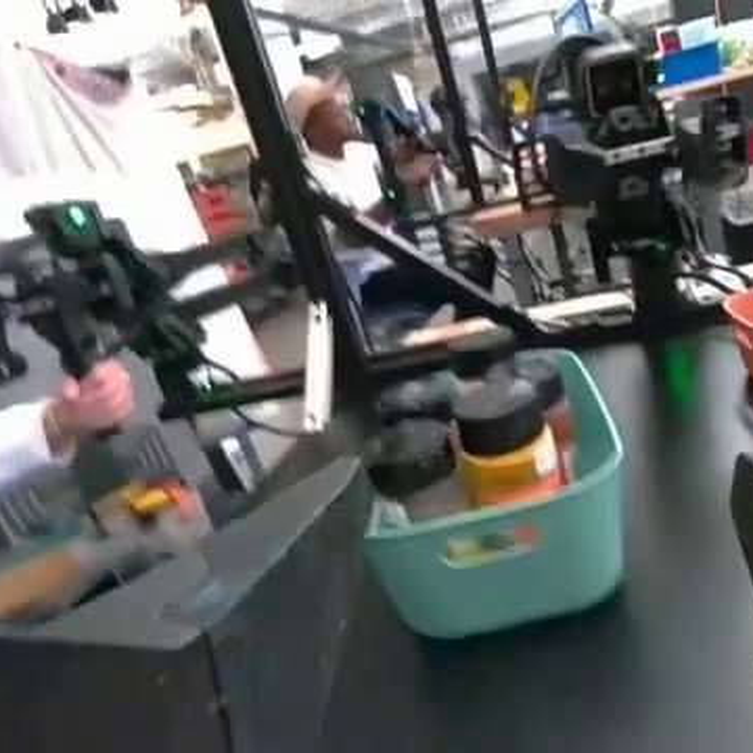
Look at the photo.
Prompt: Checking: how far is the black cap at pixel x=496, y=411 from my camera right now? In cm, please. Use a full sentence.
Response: The black cap at pixel x=496, y=411 is at a depth of 34.7 centimeters.

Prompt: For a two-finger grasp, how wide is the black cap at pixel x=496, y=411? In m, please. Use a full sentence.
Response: A grasp on the black cap at pixel x=496, y=411 requires a jaw opening of about 0.045 meters.

